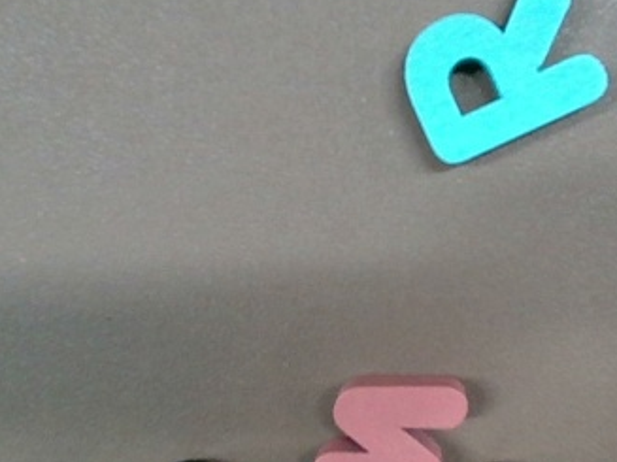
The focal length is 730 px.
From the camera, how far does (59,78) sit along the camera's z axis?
0.151 meters

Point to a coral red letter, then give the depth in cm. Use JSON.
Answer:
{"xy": [389, 459], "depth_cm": 14.2}

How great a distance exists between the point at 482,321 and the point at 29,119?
9.9 cm

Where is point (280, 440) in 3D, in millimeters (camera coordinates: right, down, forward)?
(-5, 43, 154)

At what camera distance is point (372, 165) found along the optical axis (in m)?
0.143

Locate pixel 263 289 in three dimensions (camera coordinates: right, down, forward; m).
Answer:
(-0.009, 0.012, 0.150)

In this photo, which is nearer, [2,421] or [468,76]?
[468,76]

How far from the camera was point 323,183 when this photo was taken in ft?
0.475

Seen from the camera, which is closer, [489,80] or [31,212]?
[489,80]

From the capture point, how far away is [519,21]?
12.7cm

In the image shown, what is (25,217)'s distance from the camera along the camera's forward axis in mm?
156

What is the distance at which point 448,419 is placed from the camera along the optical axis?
0.139 metres

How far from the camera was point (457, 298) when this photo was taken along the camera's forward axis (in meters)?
0.143

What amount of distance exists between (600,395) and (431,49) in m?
0.076

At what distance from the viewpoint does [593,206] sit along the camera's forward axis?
136 mm

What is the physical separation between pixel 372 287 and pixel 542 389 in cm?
4.0
